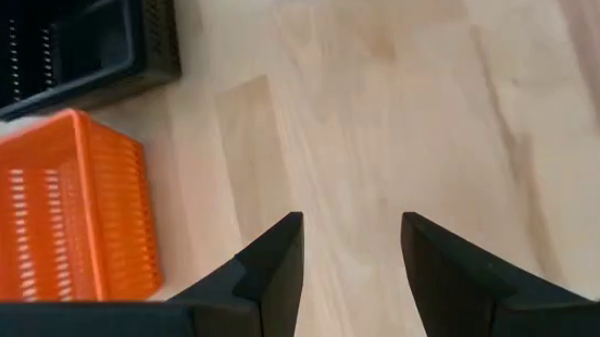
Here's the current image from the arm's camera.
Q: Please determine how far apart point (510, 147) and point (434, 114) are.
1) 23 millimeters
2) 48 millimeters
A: 2
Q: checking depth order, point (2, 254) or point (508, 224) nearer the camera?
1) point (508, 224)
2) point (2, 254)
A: 1
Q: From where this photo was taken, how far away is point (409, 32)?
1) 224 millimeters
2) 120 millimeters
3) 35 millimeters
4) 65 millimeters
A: 1
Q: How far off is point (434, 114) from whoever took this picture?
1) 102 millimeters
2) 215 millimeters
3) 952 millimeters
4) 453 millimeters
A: 2
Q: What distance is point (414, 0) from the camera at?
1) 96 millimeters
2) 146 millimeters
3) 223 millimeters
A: 3
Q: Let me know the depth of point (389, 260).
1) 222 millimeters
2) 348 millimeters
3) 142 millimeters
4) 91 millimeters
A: 1
